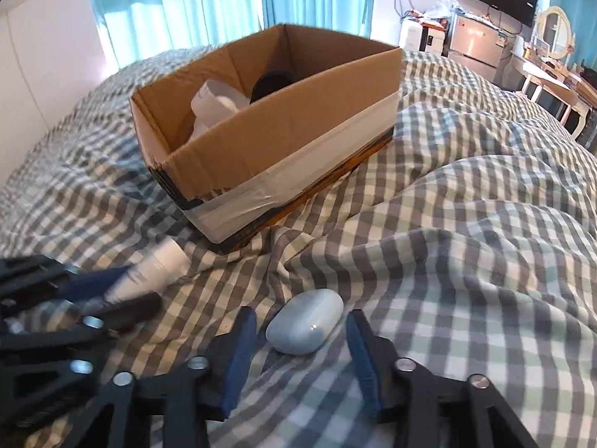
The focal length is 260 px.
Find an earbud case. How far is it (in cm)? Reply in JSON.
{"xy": [304, 327], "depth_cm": 13.9}
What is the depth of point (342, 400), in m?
0.095
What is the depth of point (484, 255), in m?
0.122
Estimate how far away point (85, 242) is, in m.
0.167
